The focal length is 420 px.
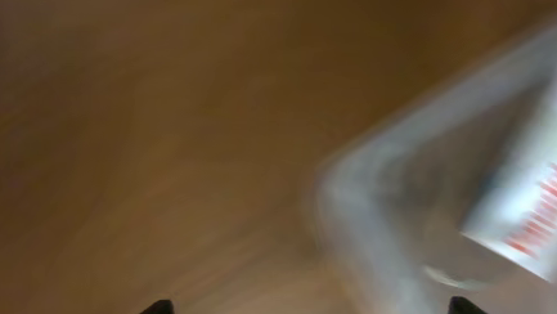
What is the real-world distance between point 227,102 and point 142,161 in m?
0.074

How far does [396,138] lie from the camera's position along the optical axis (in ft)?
0.821

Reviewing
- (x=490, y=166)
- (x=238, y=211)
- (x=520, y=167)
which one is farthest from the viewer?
(x=238, y=211)

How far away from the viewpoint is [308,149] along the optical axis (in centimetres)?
26.5

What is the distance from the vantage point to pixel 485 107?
23.5 cm

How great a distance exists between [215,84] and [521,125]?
188 millimetres

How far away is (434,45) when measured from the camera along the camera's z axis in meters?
0.239

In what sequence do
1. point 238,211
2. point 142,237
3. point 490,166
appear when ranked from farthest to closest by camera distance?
point 142,237 > point 238,211 > point 490,166

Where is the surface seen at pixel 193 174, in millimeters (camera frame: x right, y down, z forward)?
(-56, 12, 286)

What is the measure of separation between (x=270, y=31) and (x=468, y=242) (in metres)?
0.179

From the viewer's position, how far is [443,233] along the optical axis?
0.818 feet

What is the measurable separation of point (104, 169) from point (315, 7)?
18.1cm

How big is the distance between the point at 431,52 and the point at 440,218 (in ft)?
0.328

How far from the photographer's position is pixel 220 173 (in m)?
0.281

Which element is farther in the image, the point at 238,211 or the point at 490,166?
the point at 238,211

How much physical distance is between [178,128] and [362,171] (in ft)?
0.409

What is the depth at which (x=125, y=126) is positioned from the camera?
29.5cm

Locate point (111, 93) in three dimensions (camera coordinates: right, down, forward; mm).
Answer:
(-113, -43, 295)

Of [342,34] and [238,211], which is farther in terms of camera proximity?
[238,211]

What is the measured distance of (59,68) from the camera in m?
0.303

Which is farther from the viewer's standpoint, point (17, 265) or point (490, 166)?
point (17, 265)

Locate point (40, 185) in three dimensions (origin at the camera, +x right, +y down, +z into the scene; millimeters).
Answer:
(-172, 21, 318)

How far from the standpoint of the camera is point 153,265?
0.991 feet
